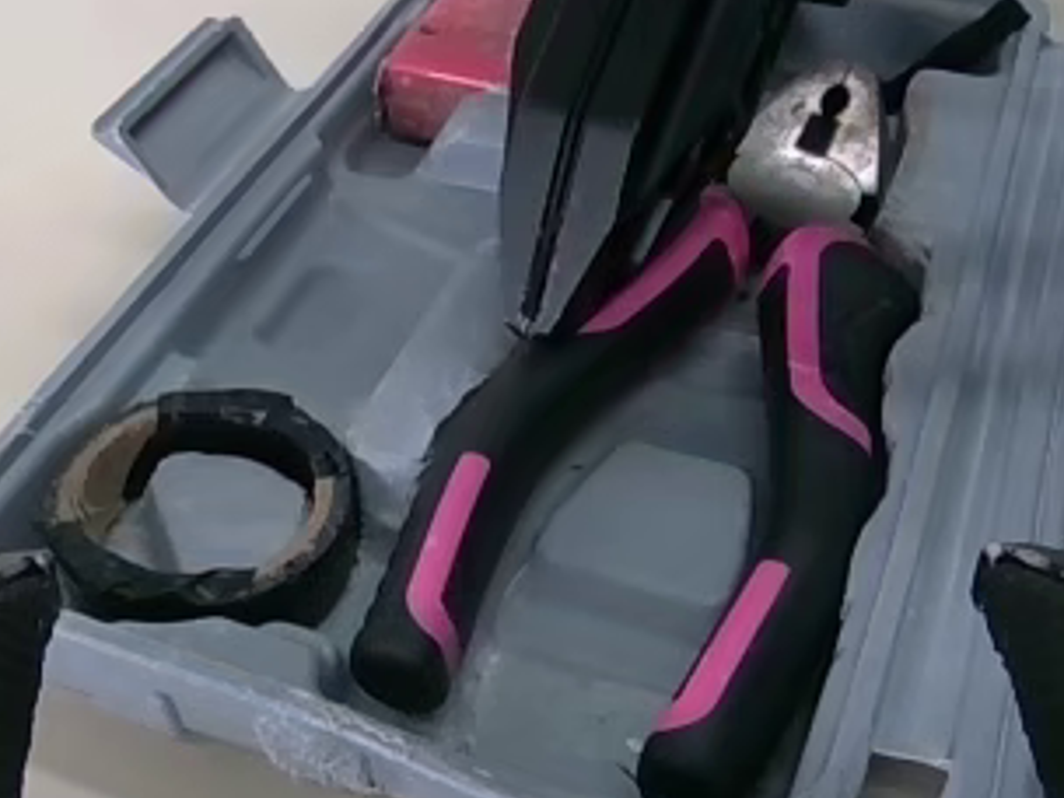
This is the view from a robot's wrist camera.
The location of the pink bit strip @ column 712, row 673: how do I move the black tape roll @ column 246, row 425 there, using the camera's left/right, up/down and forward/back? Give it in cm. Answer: right: 5.7 cm, then down: 3.0 cm, then back: 3.6 cm
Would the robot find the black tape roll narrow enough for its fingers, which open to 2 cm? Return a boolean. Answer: false
